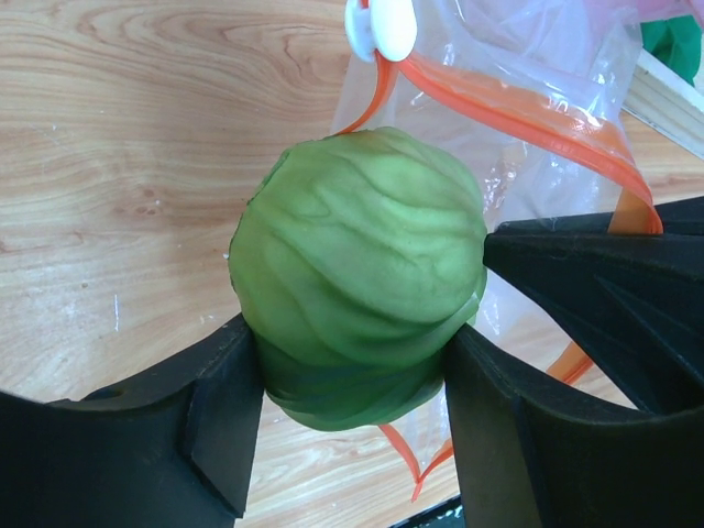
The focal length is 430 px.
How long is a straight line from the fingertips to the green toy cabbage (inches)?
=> 1.9
